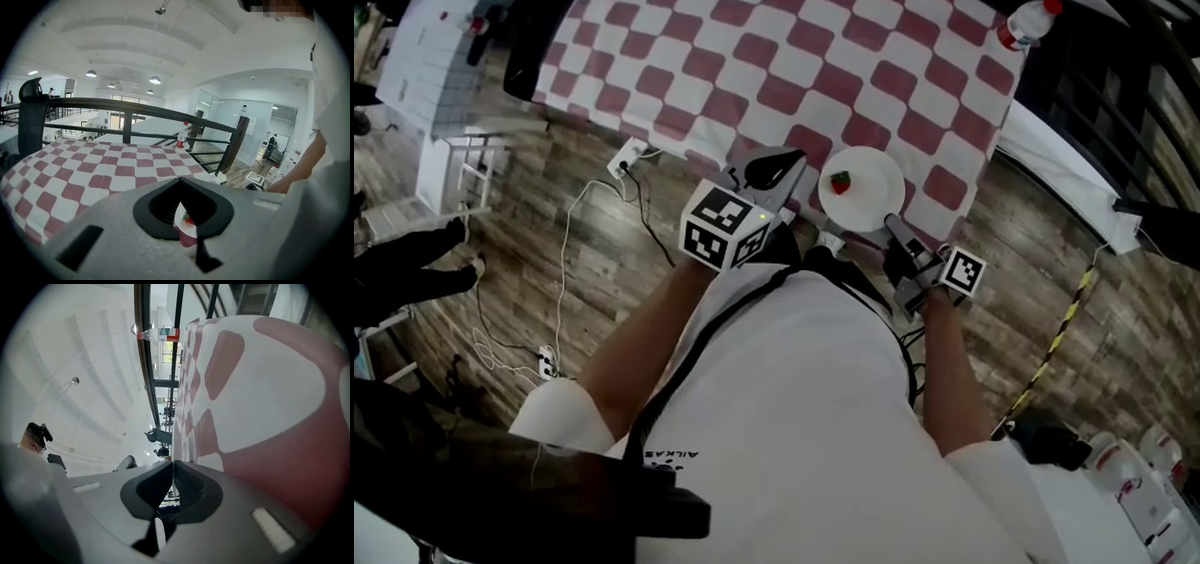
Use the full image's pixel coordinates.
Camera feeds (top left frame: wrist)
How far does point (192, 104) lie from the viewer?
3407 millimetres

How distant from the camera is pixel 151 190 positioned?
0.239 ft

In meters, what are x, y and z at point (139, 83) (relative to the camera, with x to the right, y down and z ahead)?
(-2.706, -3.959, 4.920)

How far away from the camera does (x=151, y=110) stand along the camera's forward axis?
598 mm

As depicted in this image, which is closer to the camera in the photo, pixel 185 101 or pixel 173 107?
pixel 185 101

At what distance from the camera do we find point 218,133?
3.759 metres

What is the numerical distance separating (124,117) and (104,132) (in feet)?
0.672

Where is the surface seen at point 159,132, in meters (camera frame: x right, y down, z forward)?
(-0.468, -0.197, 2.127)

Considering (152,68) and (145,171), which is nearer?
(145,171)

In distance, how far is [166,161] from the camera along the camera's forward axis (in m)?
0.467

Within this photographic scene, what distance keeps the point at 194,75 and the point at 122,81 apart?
16.440ft

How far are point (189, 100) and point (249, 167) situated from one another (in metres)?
3.559

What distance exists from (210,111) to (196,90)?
1.437 m

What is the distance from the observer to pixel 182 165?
470 millimetres

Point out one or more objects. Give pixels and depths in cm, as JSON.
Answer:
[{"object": "plate", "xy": [180, 214], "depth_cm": 20.5}, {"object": "black railing", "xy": [164, 111], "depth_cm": 64.4}]

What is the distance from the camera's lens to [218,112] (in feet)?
13.074

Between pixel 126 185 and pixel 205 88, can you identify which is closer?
pixel 126 185

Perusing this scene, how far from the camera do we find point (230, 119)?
3.402 meters
